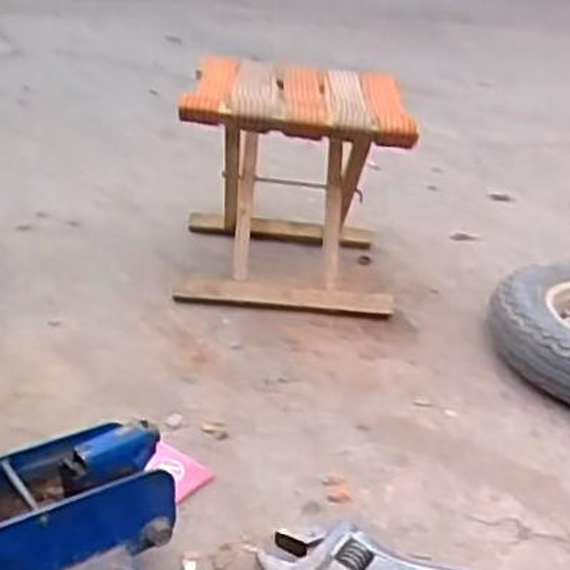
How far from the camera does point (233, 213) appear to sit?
125.6 cm

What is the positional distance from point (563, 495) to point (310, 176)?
0.554m

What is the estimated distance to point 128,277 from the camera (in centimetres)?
120.3

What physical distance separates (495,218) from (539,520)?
0.825 metres

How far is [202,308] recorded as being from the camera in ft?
3.703

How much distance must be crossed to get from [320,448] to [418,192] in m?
0.941

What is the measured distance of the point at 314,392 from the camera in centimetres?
97.8

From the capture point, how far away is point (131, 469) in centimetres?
66.8

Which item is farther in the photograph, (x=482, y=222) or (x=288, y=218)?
(x=482, y=222)

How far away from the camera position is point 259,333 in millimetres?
1089

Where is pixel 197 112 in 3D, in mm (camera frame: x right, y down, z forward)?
(-106, -211, 1022)

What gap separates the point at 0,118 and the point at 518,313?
127.1cm

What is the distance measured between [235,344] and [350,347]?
0.150m

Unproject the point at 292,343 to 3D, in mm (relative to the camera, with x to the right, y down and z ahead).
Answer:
(10, 76, 1071)

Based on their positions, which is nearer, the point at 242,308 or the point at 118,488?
the point at 118,488

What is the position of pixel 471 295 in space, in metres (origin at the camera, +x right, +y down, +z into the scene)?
(0.283, 0.016, 1.243)

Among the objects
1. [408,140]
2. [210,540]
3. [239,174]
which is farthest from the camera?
[239,174]

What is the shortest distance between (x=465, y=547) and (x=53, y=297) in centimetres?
61.8

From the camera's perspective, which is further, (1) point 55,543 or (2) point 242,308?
(2) point 242,308

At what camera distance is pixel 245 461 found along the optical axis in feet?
2.823

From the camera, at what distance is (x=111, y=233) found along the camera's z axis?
131.1 centimetres

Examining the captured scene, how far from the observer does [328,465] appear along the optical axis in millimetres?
864

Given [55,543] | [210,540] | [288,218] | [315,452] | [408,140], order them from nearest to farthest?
1. [55,543]
2. [210,540]
3. [315,452]
4. [408,140]
5. [288,218]
